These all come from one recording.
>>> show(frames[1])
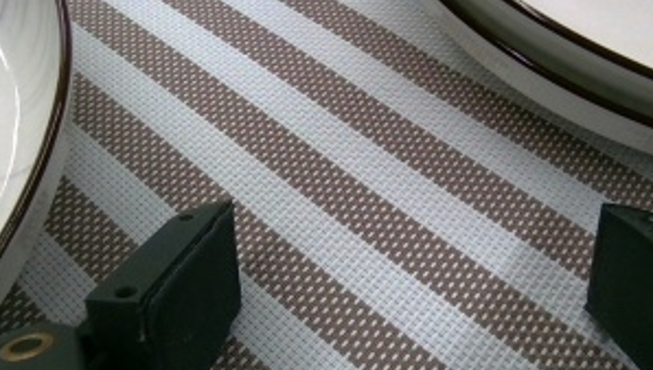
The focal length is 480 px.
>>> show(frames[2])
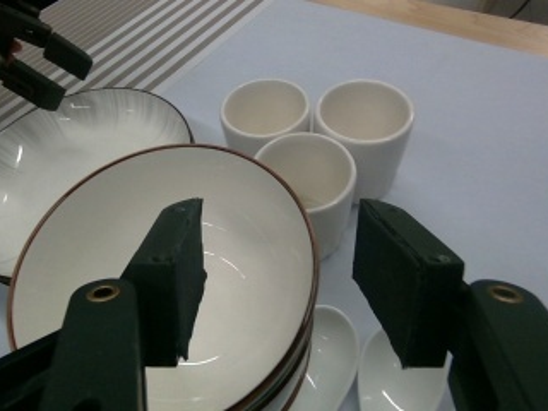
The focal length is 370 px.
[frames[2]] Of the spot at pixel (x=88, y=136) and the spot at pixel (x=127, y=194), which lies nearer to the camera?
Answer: spot at pixel (x=127, y=194)
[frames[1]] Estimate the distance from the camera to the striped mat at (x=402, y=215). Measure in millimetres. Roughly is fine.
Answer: 109
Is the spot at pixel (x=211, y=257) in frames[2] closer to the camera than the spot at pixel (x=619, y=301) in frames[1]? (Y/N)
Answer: N
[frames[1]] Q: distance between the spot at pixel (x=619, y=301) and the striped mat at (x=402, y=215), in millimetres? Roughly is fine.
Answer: 48
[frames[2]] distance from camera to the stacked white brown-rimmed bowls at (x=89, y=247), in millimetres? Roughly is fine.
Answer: 164
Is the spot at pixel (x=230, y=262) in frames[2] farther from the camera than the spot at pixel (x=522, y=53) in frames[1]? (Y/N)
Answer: Y
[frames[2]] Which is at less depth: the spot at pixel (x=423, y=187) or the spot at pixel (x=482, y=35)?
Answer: spot at pixel (x=423, y=187)
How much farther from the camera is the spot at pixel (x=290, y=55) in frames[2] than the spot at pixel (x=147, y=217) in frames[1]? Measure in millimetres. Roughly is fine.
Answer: 288
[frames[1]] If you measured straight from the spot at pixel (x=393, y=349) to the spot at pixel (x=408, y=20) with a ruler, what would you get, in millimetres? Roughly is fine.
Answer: 96
